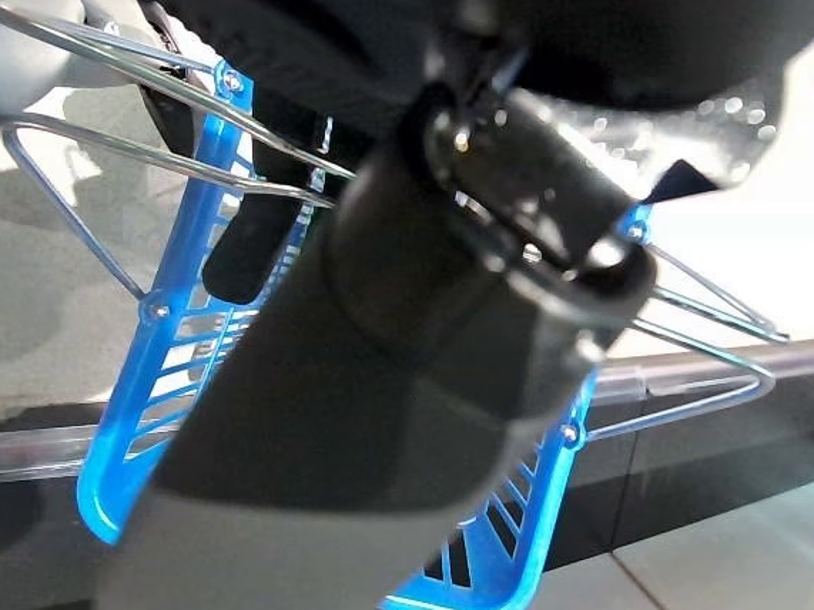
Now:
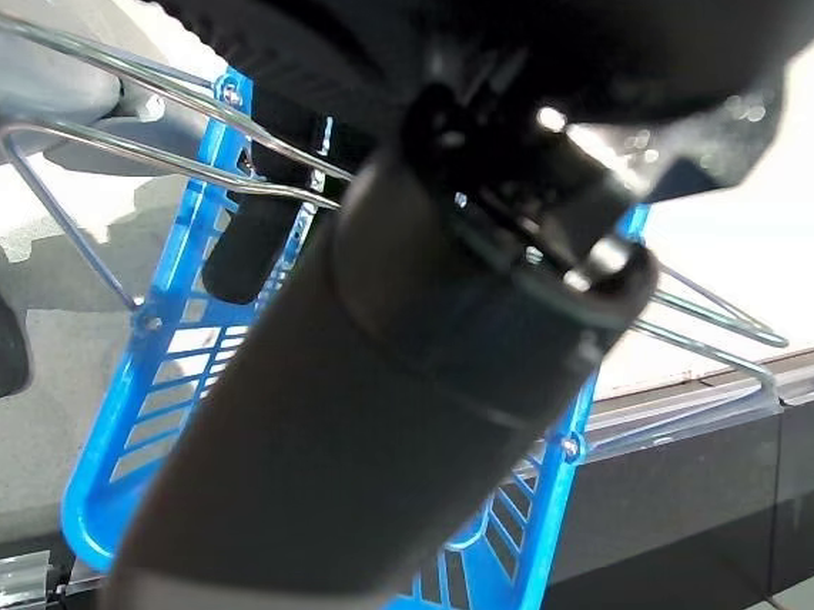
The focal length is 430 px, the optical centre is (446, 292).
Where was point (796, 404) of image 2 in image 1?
[659, 394]
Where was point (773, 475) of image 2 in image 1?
[631, 450]
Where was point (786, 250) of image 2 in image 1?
[683, 263]
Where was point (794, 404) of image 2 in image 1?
[658, 394]
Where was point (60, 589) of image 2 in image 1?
out of view
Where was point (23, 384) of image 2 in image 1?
out of view
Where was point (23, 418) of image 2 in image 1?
out of view
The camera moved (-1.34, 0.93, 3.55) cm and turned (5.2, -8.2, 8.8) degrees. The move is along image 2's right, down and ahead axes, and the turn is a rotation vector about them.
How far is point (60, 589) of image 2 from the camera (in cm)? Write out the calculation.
In image 1: out of view, so can't triangulate
Depth ≈ 36.0 cm
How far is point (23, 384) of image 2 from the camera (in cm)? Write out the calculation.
In image 1: out of view, so can't triangulate
Depth ≈ 45.2 cm
